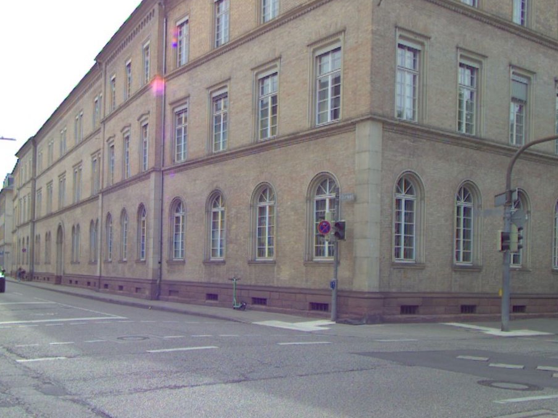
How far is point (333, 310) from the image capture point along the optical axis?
1926 cm

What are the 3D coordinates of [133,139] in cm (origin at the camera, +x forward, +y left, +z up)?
(3083, 751, 348)

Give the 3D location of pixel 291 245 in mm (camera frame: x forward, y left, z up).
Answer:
(21194, -337, -1203)

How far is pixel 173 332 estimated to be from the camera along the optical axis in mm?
12592

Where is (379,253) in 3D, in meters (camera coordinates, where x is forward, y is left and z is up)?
(19.35, -2.97, -1.33)

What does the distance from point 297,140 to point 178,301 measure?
8012mm

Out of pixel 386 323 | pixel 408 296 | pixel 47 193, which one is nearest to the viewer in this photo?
pixel 386 323

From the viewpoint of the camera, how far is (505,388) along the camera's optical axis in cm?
807

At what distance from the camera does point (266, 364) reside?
905 cm

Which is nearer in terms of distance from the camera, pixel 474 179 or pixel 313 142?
pixel 313 142

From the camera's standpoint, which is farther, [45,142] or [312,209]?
[45,142]

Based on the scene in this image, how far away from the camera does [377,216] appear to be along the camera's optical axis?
63.3 feet

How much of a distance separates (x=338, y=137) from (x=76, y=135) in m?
28.8

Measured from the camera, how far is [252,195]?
76.1ft

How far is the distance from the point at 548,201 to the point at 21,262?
51667 mm

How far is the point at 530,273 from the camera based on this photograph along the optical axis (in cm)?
2474

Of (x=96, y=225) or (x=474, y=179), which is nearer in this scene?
(x=474, y=179)

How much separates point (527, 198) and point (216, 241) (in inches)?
460

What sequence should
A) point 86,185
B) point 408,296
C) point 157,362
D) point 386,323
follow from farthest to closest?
point 86,185 > point 408,296 > point 386,323 > point 157,362

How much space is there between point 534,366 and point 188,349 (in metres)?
5.45

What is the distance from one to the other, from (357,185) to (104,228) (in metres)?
20.3

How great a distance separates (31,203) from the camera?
5824 cm

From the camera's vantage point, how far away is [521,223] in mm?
24611
